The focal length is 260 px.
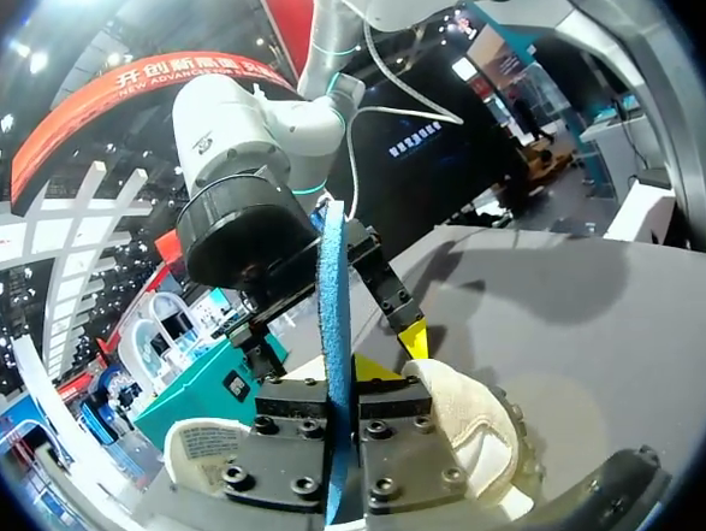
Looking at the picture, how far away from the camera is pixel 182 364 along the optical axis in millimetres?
4162

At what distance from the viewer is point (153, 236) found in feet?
17.18

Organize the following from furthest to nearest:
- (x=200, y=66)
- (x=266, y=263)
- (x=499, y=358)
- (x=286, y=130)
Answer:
(x=200, y=66)
(x=286, y=130)
(x=499, y=358)
(x=266, y=263)

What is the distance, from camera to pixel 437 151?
2.08m

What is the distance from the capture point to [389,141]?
2035 mm

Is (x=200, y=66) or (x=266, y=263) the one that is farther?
(x=200, y=66)

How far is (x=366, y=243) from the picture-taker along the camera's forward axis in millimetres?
158

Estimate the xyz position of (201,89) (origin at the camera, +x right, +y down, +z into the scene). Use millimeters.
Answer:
(-167, -192, 193)

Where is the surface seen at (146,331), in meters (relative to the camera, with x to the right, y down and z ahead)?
(-4.447, 1.456, 4.006)

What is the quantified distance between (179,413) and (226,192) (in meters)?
0.44

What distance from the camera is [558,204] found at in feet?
6.01

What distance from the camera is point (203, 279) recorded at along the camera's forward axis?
12.6 centimetres

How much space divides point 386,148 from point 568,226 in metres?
1.69

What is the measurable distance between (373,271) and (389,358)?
0.23 m

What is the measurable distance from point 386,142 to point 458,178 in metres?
0.76

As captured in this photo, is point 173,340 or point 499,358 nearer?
point 499,358

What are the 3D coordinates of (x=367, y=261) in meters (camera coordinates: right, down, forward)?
(0.009, -0.002, 0.162)

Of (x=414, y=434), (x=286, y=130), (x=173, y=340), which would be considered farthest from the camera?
(x=173, y=340)

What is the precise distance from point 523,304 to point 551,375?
117 millimetres

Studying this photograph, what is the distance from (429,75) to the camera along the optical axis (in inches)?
74.86

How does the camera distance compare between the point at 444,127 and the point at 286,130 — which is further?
the point at 444,127

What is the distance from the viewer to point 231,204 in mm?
109

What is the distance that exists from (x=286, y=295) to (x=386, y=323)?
1.069ft
